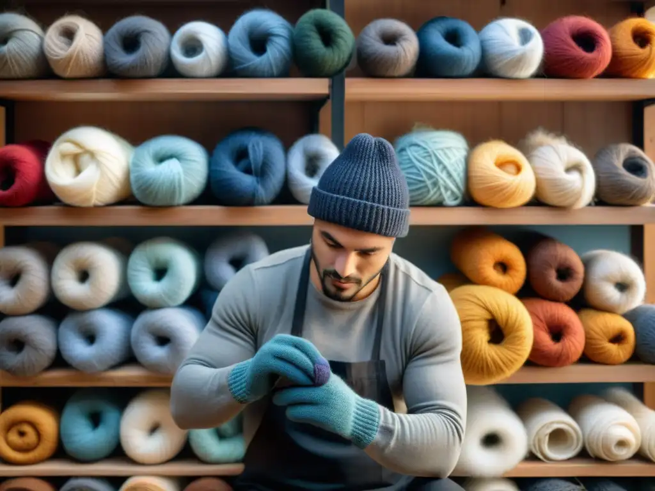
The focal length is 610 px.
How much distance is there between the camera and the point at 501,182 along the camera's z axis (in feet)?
5.39

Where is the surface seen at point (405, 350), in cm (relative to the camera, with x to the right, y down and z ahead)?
(16, 21, 124)

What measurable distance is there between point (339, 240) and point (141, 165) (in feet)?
2.52

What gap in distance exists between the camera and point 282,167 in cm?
168

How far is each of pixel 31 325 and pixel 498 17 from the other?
1.70 metres

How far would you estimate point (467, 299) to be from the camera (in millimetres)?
1687

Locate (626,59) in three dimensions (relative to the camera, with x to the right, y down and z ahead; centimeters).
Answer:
(85, -53, 174)

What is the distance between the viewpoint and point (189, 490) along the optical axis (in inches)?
67.7

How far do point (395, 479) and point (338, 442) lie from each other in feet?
0.49

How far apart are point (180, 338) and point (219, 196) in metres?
0.40

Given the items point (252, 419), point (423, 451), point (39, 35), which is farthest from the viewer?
point (39, 35)

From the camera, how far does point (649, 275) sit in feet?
6.68

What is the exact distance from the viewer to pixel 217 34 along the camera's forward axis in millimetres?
1668

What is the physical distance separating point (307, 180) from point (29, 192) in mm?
750

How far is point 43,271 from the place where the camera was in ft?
5.59

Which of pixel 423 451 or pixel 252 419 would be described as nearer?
pixel 423 451

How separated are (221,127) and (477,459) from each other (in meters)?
1.28

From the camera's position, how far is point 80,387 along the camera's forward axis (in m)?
1.85

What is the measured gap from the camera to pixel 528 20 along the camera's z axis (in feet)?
6.64

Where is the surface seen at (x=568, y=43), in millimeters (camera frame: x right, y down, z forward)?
(670, -560, 1688)

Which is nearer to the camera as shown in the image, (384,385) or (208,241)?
(384,385)

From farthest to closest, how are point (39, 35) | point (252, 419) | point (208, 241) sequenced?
point (208, 241), point (39, 35), point (252, 419)

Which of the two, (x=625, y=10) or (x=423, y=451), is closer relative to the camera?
(x=423, y=451)
